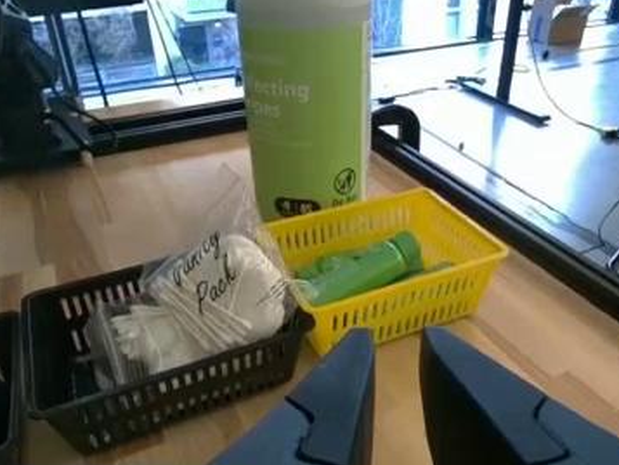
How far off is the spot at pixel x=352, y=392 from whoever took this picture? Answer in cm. 7.6cm
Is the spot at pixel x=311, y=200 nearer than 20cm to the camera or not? no
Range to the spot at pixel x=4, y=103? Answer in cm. 64.4cm
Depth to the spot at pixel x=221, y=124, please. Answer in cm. 74.7cm
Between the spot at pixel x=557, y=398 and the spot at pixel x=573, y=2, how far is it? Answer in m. 4.690m
